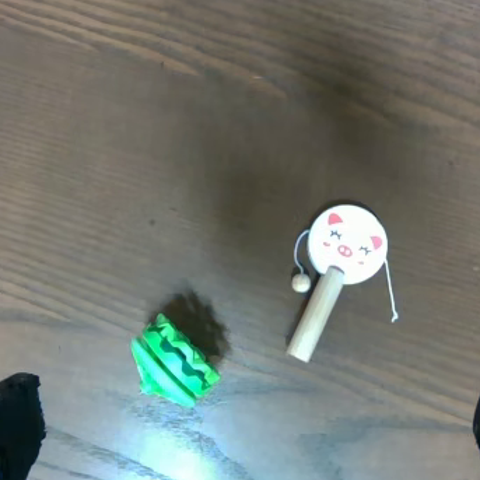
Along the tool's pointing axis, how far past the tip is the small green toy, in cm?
~11.2 centimetres.

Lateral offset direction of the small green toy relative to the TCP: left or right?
Left.

